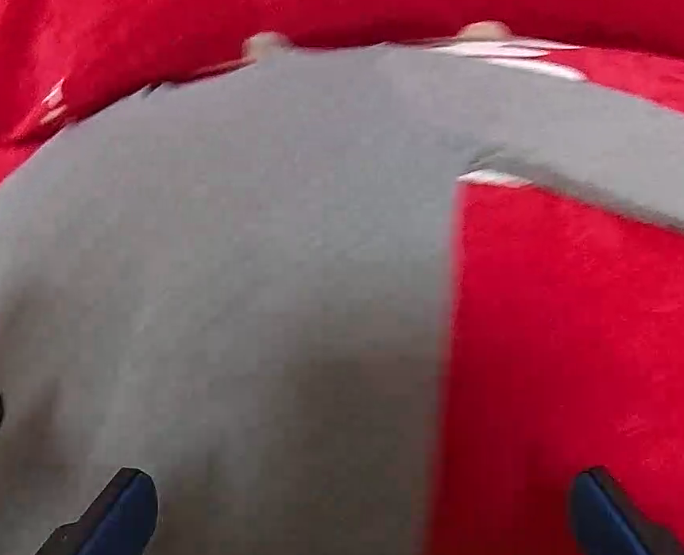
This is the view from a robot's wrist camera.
Question: What's nearer the camera in this picture, the surface at (495,353) or the surface at (461,125)? Answer in a sentence.
Answer: The surface at (495,353) is closer to the camera.

Question: please estimate depth for the surface at (475,422)
Answer in millimetres. Tell me briefly.
Answer: Estimated at 139 millimetres.

Question: which of the surface at (344,54) and the surface at (527,505) does the camera see from farther away
Answer in a sentence.
Answer: That would be the surface at (344,54).

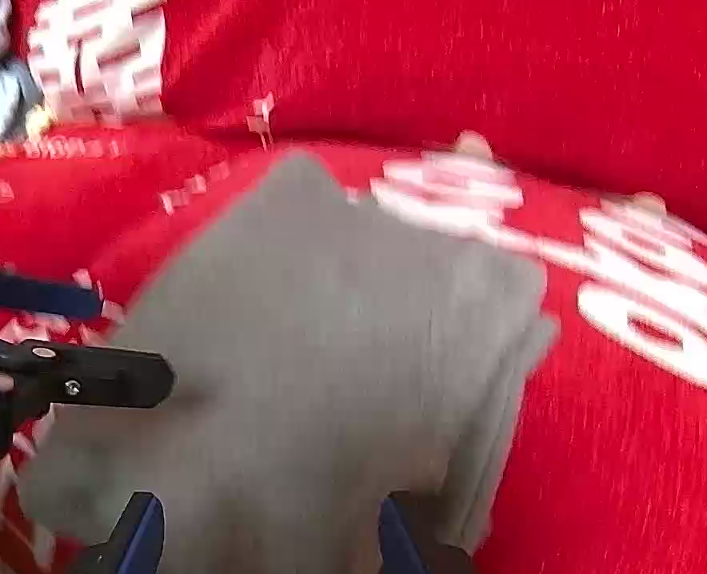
Question: What's nearer the camera in this picture, the surface at (336,384) or the surface at (6,548)? Answer in a sentence.
Answer: The surface at (336,384) is closer to the camera.

Question: please estimate depth for the surface at (48,78)
Answer in millimetres. Tell me briefly.
Answer: Estimated at 674 millimetres.

Question: which of the surface at (347,456) and the surface at (581,477) does the camera see from farther away
Answer in a sentence.
Answer: That would be the surface at (581,477).

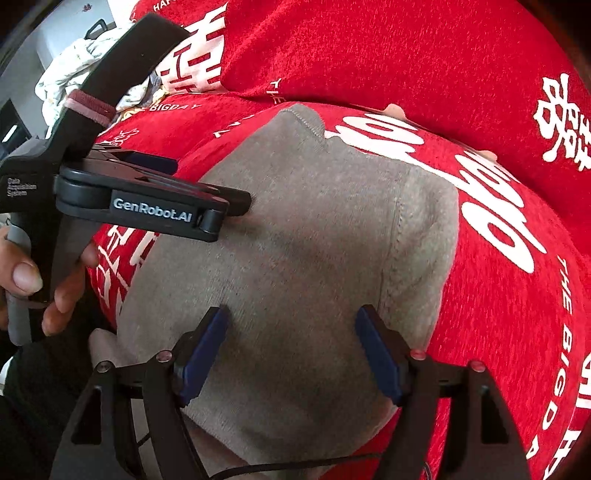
Question: What's nearer the camera in this picture, the surface at (148,211) or the surface at (185,107)? Answer in a sentence.
Answer: The surface at (148,211) is closer to the camera.

Question: please estimate depth for the surface at (331,430)
Answer in millimetres. Tell me briefly.
Answer: Estimated at 87 millimetres.

Question: which of the surface at (388,380) and the surface at (441,335) does the camera see from farther away
Answer in a sentence.
Answer: That would be the surface at (441,335).

